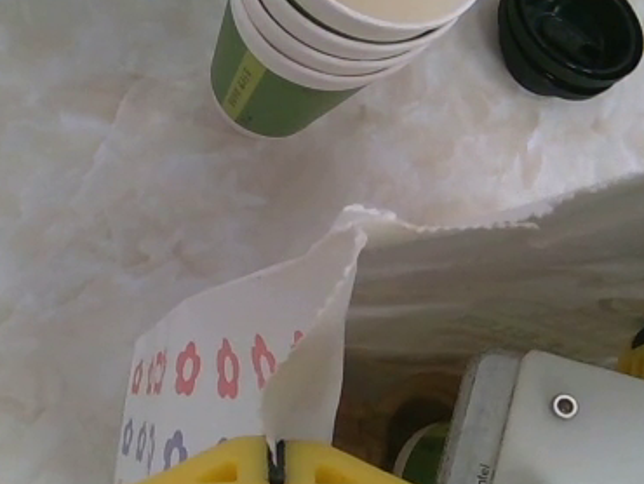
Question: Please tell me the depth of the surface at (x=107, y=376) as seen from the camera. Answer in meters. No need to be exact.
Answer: The depth is 0.32 meters.

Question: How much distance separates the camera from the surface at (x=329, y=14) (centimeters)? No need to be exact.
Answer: The camera is 23 centimeters from the surface at (x=329, y=14).

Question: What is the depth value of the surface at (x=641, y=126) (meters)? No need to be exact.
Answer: Its depth is about 0.47 meters.

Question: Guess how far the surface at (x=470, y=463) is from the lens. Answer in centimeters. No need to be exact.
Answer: Maybe 15 centimeters.

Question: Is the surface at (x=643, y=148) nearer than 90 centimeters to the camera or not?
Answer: Yes

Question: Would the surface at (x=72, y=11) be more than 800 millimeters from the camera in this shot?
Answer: No

